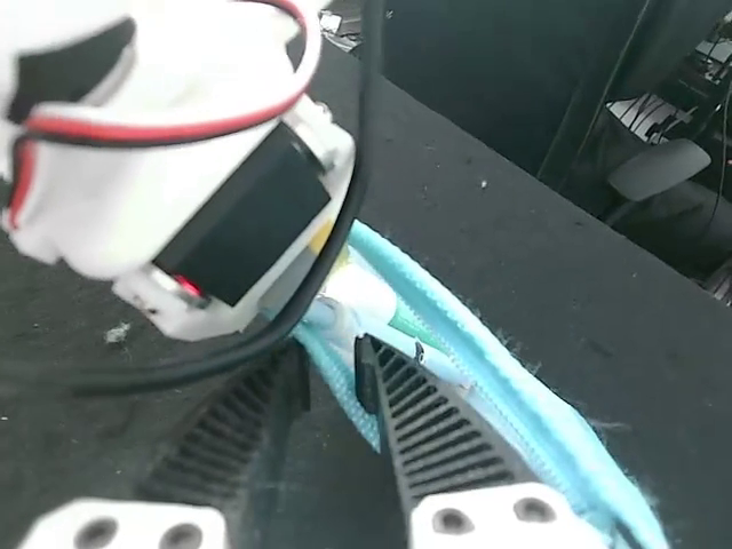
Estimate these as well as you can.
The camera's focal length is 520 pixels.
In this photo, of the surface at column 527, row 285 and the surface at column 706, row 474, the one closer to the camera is the surface at column 706, row 474.
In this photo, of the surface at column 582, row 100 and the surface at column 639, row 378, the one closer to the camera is the surface at column 639, row 378.
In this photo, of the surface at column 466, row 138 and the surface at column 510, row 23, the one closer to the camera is the surface at column 466, row 138.
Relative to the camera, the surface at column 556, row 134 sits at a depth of 23.2 inches.
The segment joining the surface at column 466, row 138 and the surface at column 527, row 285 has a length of 6.8 inches.
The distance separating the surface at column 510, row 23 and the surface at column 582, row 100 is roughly 4.4 inches.
